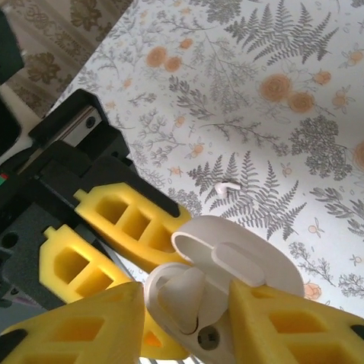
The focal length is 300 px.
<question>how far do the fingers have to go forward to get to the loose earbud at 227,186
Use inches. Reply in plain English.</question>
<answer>Ignoring sideways offset, the loose earbud at 227,186 is ahead of the fingertips along the approach axis by 10.5 in.</answer>
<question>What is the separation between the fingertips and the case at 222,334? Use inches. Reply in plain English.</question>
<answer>The distance separating the case at 222,334 from the fingertips is 0.6 in.</answer>
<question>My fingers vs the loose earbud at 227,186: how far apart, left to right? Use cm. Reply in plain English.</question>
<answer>Seen from the wrist camera, the loose earbud at 227,186 is offset from the fingertips by 5.7 cm to the right.</answer>
